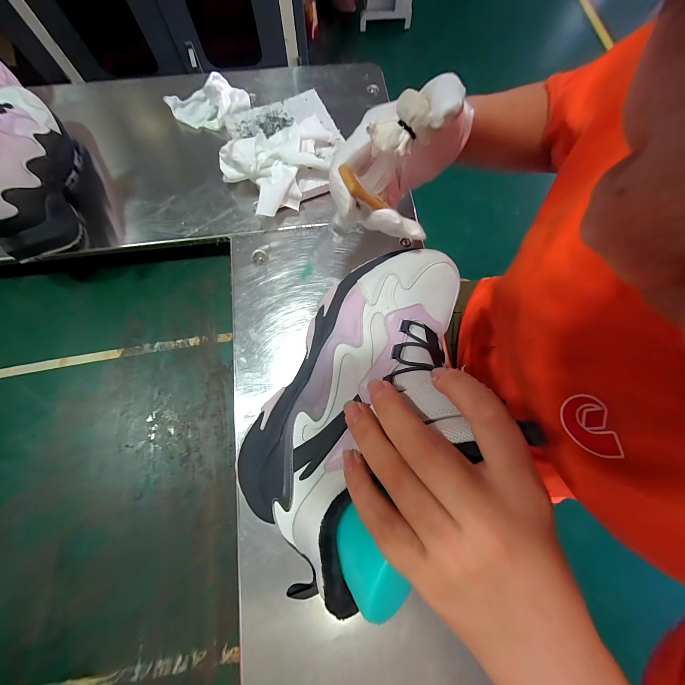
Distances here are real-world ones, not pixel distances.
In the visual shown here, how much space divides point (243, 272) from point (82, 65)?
1.562 m

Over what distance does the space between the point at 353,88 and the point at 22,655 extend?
2.475ft

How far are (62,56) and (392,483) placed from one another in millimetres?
1902

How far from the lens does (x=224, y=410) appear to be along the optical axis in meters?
0.335

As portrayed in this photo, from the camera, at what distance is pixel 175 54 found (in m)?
1.177

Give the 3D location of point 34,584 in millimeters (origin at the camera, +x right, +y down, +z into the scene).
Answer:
(-302, 236, 284)

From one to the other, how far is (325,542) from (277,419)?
9.3 centimetres

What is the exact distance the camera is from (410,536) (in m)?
0.130

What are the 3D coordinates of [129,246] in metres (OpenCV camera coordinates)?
(-0.262, -0.118, 0.358)

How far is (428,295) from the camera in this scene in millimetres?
250

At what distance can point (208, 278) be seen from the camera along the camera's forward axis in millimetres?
386

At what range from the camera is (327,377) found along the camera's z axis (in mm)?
217

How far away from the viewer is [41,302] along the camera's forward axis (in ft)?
1.234

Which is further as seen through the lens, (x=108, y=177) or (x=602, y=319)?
(x=108, y=177)

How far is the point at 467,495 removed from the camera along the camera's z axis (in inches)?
5.00

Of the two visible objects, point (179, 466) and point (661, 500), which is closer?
point (661, 500)

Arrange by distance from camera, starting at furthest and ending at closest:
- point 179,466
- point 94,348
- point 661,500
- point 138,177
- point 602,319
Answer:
1. point 138,177
2. point 94,348
3. point 179,466
4. point 602,319
5. point 661,500

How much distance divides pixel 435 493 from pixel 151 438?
0.322 meters

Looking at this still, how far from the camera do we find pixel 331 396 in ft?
0.674

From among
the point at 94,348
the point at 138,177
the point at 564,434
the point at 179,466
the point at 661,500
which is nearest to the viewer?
the point at 661,500

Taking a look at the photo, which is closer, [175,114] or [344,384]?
[344,384]

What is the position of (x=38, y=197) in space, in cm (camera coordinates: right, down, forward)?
(-32.7, -15.5, 31.2)

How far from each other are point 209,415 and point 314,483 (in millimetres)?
209
